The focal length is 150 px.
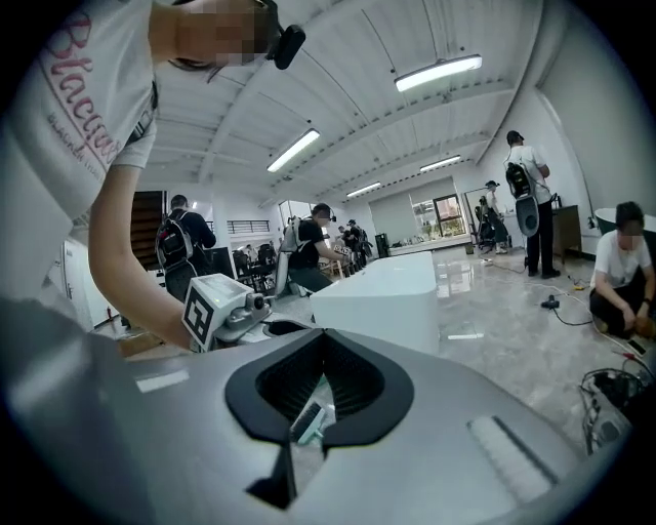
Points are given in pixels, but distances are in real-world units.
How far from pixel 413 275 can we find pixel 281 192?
12.679 feet

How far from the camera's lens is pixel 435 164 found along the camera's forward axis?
3106 millimetres

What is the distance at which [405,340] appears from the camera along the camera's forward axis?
0.645m

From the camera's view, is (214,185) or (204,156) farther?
(214,185)

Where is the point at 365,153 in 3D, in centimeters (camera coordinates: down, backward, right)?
(-241.2, -300.7, 83.5)

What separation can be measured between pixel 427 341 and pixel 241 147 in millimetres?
3221

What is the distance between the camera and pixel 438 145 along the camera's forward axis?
2.749m

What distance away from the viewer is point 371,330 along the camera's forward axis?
742mm

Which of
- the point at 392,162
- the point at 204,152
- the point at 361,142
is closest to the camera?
the point at 204,152

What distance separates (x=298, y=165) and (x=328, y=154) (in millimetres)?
758

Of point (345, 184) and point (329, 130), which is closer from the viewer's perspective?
point (329, 130)

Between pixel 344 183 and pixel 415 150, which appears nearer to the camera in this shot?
pixel 415 150

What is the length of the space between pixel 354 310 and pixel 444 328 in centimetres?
88.9

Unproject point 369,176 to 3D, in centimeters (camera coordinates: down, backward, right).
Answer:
(-240.1, -402.3, 118.2)

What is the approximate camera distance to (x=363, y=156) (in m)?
3.126

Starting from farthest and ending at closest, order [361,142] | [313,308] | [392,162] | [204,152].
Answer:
[392,162] → [361,142] → [204,152] → [313,308]

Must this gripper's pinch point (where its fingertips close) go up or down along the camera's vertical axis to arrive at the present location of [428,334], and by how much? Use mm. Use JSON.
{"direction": "down", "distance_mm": 283}

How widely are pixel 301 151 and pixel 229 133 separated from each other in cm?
134.3

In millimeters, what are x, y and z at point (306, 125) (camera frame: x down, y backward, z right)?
(-2085, -1922, -326)

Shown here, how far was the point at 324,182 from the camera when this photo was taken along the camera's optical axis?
412.6 centimetres

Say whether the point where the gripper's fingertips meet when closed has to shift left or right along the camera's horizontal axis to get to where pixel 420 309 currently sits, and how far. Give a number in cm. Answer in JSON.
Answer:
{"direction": "right", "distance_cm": 40.7}

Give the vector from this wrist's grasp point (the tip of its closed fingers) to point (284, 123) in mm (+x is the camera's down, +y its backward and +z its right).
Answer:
(-2064, -1670, -633)

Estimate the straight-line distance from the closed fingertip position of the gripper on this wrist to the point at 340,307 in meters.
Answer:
0.758

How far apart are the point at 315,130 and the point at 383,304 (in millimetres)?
2300

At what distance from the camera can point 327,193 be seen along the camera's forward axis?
15.516ft

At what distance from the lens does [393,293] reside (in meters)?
0.674

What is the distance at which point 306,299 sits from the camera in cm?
288.6
